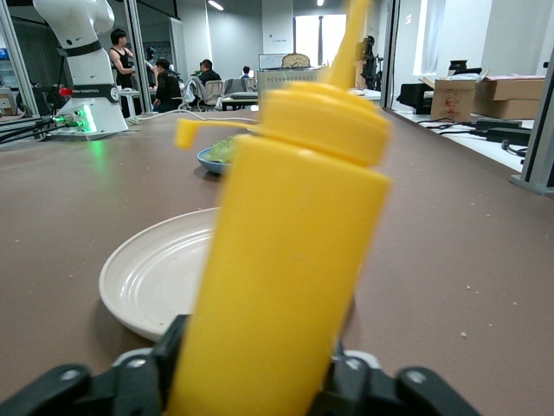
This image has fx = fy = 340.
Input: How far left/right must the TCP travel to sit in line with the yellow squeeze bottle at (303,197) (centimetres)? Tell me briefly.
Output: Best guess: 1.7 cm right.
Input: What distance along the pointing axis separates the jaws from the blue plate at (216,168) (centimetres)? Tell me briefly.
Output: Around 40.4 cm forward.
Input: For alignment with the blue plate, is a rightward move of the end effector required? Answer yes or no.
Output: no
